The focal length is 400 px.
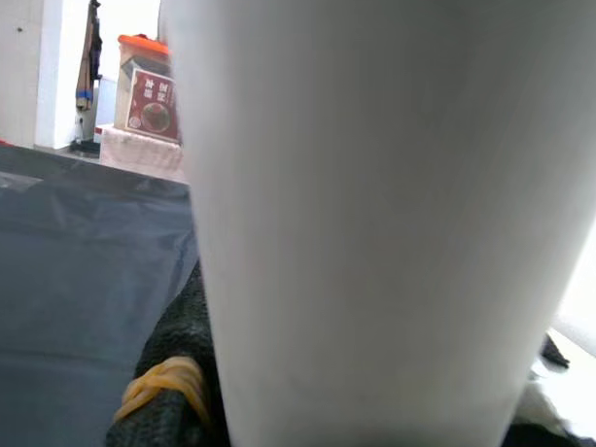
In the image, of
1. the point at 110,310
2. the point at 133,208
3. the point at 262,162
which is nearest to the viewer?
the point at 262,162

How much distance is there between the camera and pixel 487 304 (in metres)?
0.053

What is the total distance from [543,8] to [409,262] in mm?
30

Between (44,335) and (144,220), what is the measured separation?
284mm

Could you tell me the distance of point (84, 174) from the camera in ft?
2.281

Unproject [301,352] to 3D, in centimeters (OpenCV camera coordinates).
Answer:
(0.1, 1.9, 5.8)

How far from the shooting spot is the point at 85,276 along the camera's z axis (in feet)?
1.298

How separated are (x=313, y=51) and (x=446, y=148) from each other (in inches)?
0.71

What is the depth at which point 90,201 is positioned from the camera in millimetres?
586

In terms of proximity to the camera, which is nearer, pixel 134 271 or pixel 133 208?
pixel 134 271

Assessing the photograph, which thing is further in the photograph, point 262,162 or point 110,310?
point 110,310

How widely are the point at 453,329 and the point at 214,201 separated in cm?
3.7

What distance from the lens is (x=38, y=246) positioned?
1.395ft

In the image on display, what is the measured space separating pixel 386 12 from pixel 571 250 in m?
0.041

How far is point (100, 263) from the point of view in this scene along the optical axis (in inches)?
16.73

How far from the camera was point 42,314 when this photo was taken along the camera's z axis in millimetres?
325

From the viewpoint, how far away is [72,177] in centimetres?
66.8

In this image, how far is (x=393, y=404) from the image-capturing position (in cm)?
6.0

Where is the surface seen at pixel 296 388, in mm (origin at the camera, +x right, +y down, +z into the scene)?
(0, 25, 61)

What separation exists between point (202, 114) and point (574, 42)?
0.042 m

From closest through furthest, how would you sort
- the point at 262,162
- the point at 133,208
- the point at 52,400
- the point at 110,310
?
the point at 262,162
the point at 52,400
the point at 110,310
the point at 133,208

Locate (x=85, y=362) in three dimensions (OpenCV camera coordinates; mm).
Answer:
(-158, 103, 289)

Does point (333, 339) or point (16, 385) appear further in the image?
point (16, 385)
